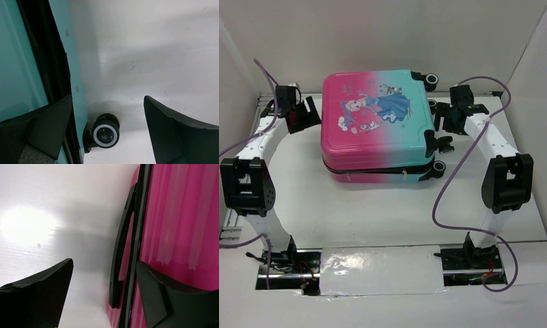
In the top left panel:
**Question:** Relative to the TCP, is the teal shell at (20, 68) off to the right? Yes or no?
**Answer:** No

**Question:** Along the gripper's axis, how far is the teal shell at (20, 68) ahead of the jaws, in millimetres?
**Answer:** That'd be 12 millimetres.

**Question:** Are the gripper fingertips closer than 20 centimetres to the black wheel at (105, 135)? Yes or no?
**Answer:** Yes

